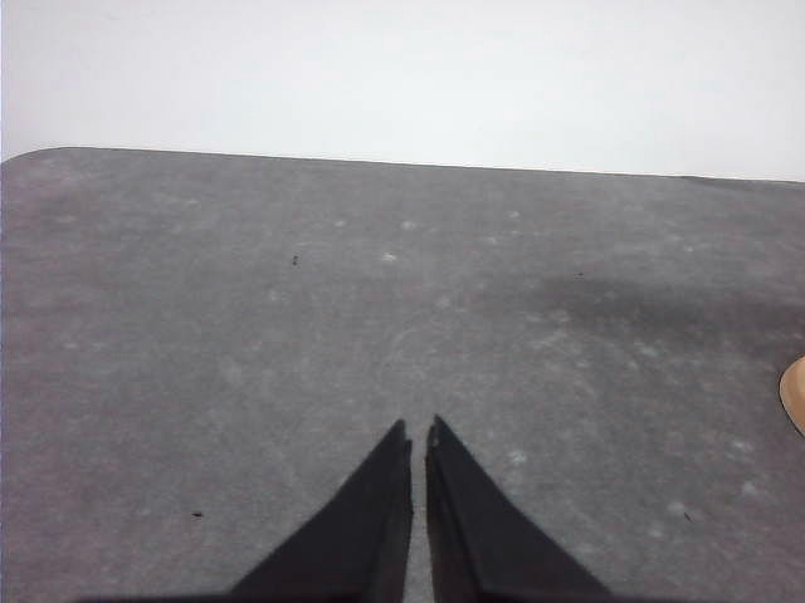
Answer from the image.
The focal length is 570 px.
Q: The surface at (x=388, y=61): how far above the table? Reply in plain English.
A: Measured up from the table, the surface at (x=388, y=61) is at 11.8 cm.
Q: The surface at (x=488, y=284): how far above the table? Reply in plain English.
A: Relative to the table, the height of the surface at (x=488, y=284) is 0.0 cm.
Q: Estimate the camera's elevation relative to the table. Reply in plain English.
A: The camera is 21.2 cm above the table.
